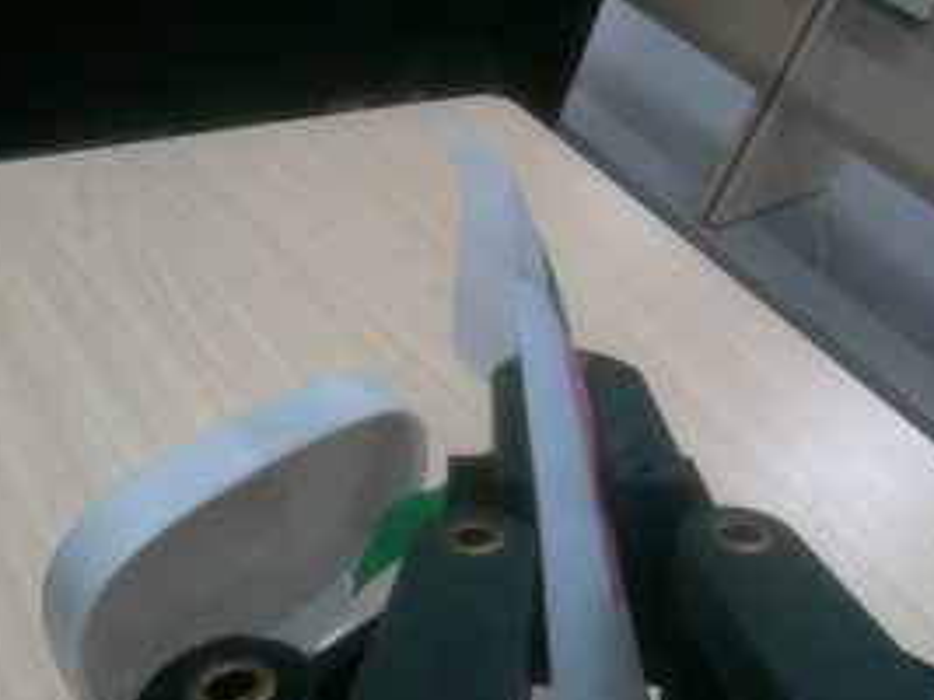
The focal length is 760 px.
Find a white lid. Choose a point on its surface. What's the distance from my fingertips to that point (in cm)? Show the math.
Where the fingertips would meet: pixel (549, 405), depth ≈ 11.2 cm
White lid: pixel (215, 551), depth ≈ 12.7 cm
Forward = object depth - fingertip depth = 12.7 - 11.2 = 1.5 cm
Right of the fingertips ≈ -5.5 cm
Down from the fingertips ≈ 2.5 cm
Straight-line distance = sqrt(forward^2 + right^2 + down^2) = sqrt(1.5^2 + (-5.5)^2 + 2.5^2) = 6.2 cm
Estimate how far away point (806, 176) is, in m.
1.92
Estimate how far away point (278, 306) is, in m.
0.40
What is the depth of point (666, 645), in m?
0.07
